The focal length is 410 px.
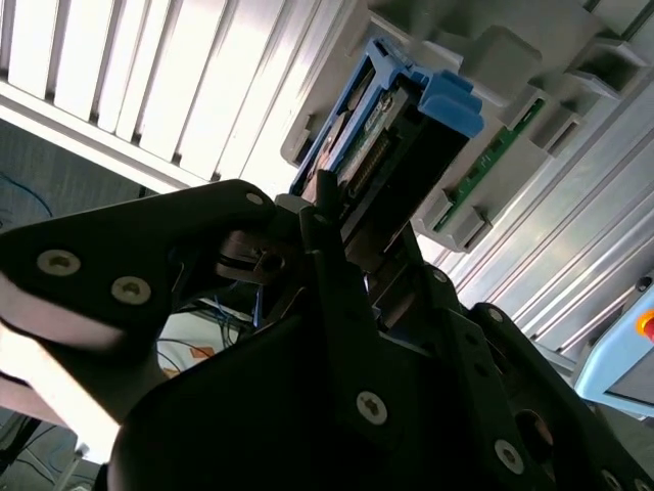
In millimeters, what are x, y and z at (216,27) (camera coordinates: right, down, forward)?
(-88, -173, 321)

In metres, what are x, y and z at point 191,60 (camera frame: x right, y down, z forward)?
(-0.112, -0.152, 0.336)

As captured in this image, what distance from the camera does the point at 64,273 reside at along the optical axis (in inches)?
2.64

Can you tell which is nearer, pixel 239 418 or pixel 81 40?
pixel 239 418

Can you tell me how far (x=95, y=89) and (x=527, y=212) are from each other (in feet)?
1.350

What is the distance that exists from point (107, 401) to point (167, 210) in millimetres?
43

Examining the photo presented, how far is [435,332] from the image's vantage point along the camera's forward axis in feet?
0.326

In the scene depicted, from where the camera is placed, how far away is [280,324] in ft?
0.278

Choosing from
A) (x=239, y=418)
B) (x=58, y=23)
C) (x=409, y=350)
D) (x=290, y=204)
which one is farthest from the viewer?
(x=58, y=23)

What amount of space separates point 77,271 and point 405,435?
2.49 inches

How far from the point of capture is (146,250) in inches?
3.13

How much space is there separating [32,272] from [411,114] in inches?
3.97

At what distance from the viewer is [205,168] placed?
385 mm

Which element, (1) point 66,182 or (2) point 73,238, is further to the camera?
(1) point 66,182

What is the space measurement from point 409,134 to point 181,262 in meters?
0.073

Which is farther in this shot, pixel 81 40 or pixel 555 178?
pixel 555 178

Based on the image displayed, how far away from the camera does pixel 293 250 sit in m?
0.112

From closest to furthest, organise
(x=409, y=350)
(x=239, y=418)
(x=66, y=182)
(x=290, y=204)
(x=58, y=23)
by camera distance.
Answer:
(x=239, y=418) → (x=409, y=350) → (x=290, y=204) → (x=58, y=23) → (x=66, y=182)

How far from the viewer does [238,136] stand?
1.206ft

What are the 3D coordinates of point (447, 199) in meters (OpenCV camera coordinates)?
(0.109, -0.039, 0.362)

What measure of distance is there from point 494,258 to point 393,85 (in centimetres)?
31.7

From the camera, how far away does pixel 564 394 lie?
9.8cm

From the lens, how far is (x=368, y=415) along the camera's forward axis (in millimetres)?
65
